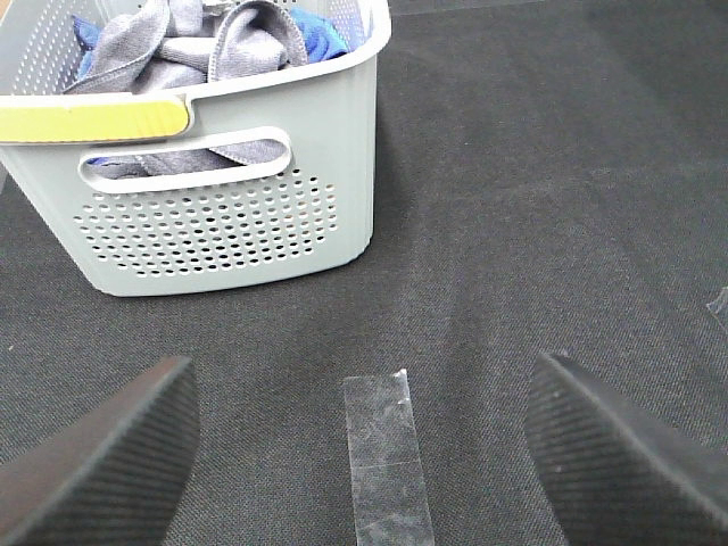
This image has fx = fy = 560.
Question: Would moving right or moving left take the gripper toward the basket at pixel column 205, row 226?
A. left
B. right
Answer: A

Question: As seen in the frame, should the tape strip be carried up or down to reach the basket at pixel column 205, row 226?
A. up
B. down
Answer: A

Question: Which way do you shift the gripper sideways to narrow the gap between it and the tape strip?
A. right
B. left
Answer: A

